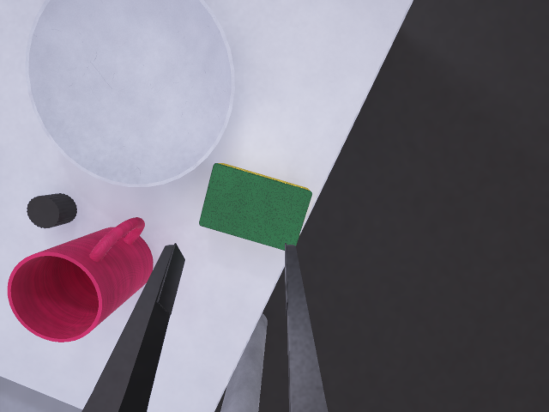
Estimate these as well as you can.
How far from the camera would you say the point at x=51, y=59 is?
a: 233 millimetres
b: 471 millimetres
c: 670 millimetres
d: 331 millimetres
a
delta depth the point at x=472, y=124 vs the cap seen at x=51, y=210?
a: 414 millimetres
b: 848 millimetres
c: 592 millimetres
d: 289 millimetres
c
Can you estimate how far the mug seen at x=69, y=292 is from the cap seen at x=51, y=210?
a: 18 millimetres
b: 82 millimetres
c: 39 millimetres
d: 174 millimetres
b
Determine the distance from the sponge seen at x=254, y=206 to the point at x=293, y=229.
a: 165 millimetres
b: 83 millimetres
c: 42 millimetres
c
